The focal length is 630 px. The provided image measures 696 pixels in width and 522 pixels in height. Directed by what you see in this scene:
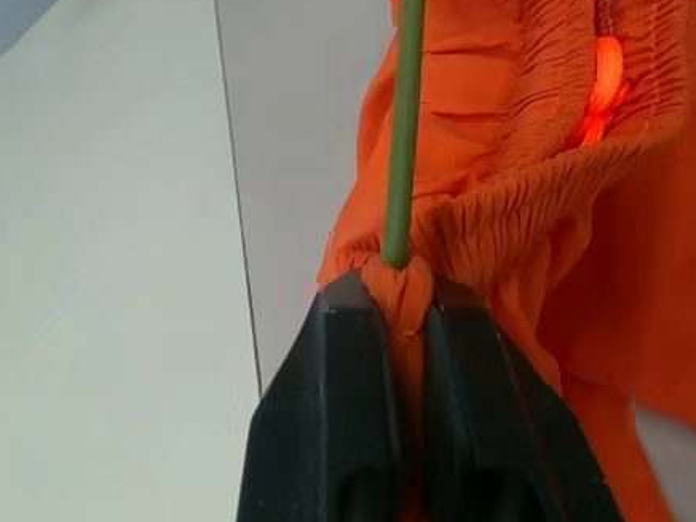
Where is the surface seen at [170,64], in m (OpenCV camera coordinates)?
(-0.152, -0.168, 0.533)

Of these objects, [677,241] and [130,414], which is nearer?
[677,241]

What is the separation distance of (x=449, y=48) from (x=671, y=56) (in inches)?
1.71

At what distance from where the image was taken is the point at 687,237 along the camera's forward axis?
0.774ft

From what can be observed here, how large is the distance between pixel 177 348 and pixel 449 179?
1.084 feet

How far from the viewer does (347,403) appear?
66 mm

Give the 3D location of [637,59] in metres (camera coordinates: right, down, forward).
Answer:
(0.055, -0.038, 0.120)

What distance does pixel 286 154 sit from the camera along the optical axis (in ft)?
1.34

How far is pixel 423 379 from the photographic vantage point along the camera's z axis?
0.08 metres

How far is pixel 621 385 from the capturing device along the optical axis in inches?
9.16

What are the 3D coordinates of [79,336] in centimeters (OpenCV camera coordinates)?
(-20.9, 5.8, 48.3)

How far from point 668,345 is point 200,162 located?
340 millimetres

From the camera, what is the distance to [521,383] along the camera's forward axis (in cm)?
7.1

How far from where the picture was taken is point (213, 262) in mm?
419

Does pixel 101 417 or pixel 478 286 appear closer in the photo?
pixel 478 286

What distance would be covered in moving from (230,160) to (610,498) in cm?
40.7

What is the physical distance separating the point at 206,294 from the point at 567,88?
0.33m

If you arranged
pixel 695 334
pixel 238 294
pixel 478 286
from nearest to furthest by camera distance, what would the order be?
pixel 478 286 → pixel 695 334 → pixel 238 294

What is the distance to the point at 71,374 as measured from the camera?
0.47 metres

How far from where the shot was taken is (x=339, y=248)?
10.3cm

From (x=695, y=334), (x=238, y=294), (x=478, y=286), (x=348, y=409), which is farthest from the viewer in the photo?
(x=238, y=294)

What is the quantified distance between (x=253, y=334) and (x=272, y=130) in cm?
14.2

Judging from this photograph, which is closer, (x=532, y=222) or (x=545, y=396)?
(x=545, y=396)
